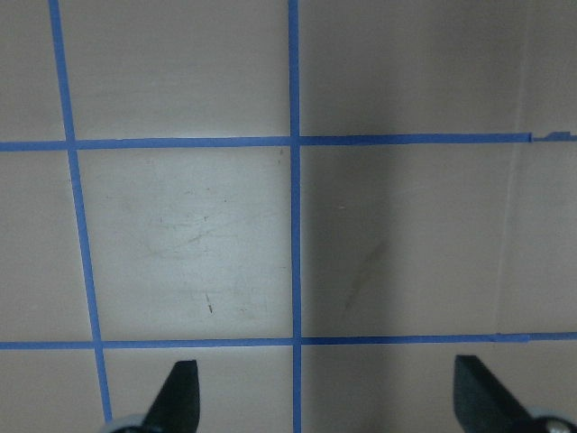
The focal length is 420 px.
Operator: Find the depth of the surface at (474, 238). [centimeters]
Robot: 47.8 cm
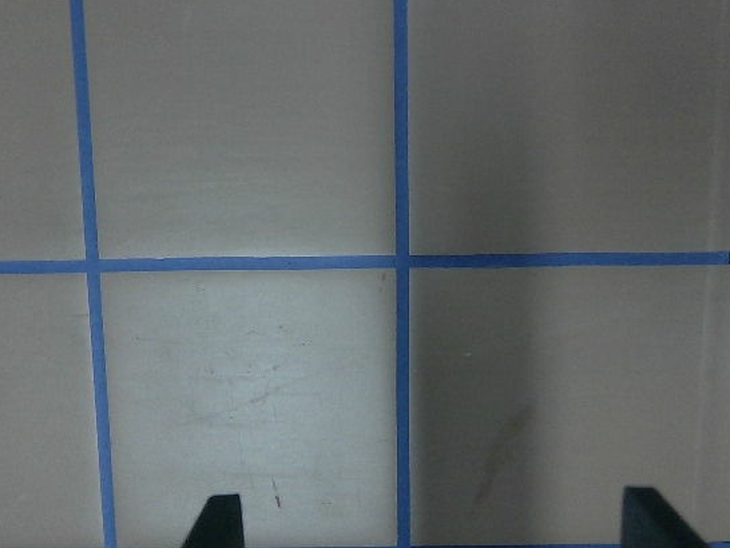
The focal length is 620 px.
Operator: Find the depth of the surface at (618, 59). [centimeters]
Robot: 46.0 cm
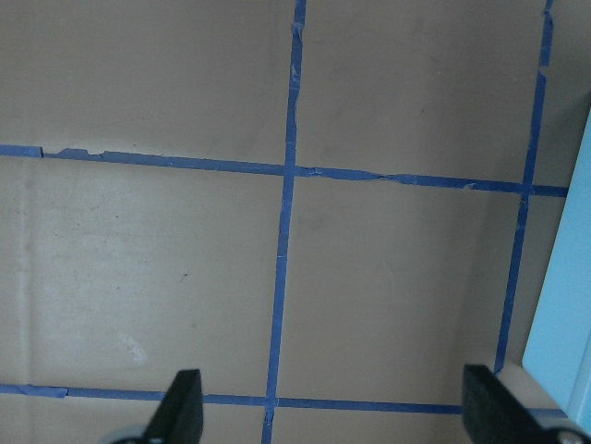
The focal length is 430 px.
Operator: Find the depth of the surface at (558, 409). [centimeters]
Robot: 46.4 cm
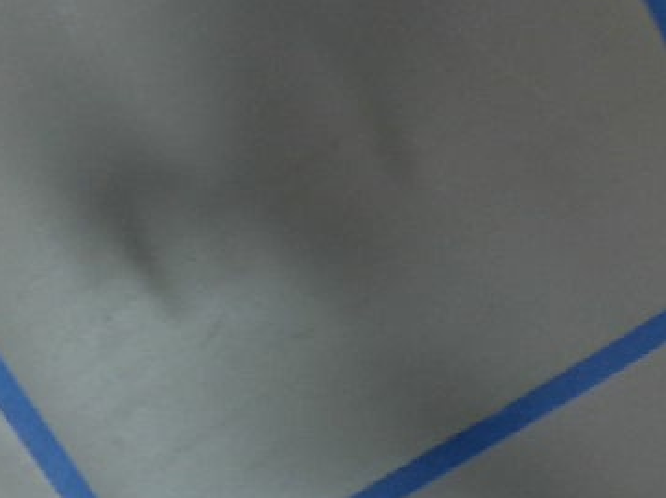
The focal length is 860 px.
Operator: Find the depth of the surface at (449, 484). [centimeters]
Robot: 28.9 cm
